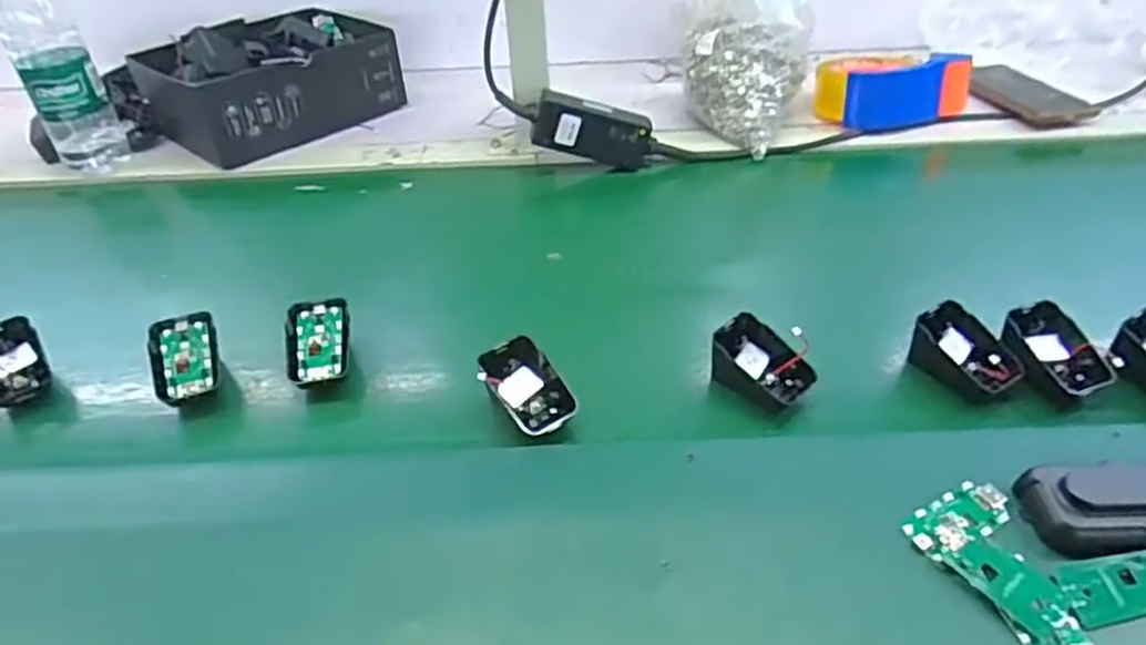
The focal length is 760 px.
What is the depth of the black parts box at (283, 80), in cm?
87.5
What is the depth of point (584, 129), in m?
0.739
